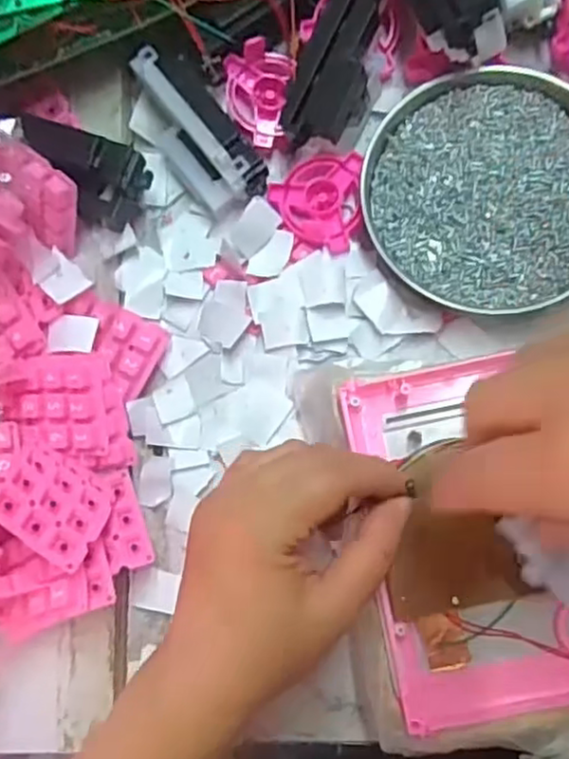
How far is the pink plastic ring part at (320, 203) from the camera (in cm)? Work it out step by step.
Edge pixels: (331, 153), (331, 253)
Real span ≈ 5.6 cm
Apparent span = 253 − 153 = 100 px
Focal length ≈ 680 px
Distance from the camera = focal length × real span ÷ apparent span = 680 × 5.6 ÷ 100 = 38.1 cm
